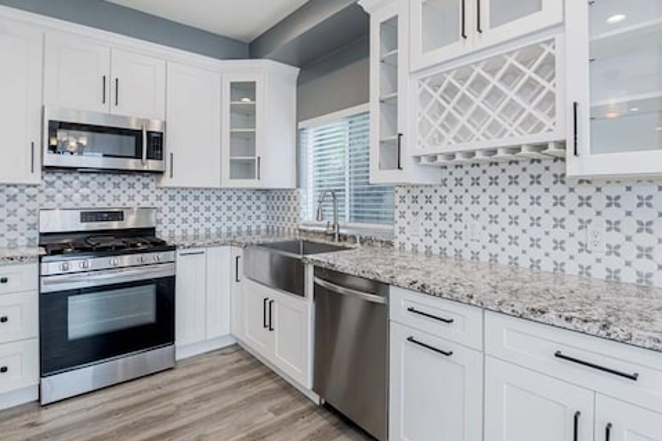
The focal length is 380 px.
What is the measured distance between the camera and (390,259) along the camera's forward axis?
230 centimetres

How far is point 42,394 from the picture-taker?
2582mm

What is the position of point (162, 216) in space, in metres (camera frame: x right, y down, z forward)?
(-1.52, -0.05, 3.57)

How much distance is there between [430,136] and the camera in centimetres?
209

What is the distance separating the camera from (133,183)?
3396 millimetres

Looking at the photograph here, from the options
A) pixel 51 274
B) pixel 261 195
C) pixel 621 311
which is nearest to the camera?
pixel 621 311

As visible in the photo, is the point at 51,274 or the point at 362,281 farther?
the point at 51,274

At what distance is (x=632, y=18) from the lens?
1368 millimetres

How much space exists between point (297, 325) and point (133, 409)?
3.66 ft

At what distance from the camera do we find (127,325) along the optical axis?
2.84m

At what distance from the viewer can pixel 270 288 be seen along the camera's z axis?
112 inches

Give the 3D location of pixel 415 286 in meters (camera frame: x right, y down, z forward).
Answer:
(0.38, 0.29, 1.72)

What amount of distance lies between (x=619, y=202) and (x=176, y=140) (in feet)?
10.4

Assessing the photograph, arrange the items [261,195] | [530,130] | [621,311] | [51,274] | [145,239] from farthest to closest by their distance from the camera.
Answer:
[261,195] → [145,239] → [51,274] → [530,130] → [621,311]

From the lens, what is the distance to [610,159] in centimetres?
138

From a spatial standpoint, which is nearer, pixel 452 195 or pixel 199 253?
pixel 452 195

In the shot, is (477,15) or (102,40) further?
(102,40)

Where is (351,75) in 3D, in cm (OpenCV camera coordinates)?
(18, -122, 312)

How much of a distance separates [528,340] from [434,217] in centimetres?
116

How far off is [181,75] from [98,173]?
1.07 m

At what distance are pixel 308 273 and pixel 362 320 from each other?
1.71 feet

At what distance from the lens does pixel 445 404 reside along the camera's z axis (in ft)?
5.49

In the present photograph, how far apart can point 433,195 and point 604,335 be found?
4.61 feet
